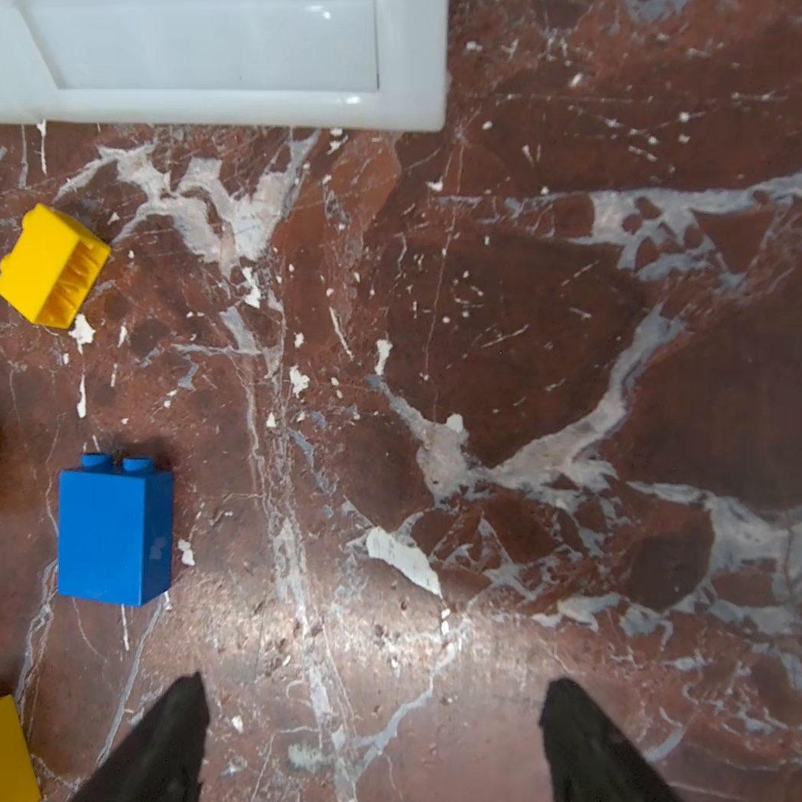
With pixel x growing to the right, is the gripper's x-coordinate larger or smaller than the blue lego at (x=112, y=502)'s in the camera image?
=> larger
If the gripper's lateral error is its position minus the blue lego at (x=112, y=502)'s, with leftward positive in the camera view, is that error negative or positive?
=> negative
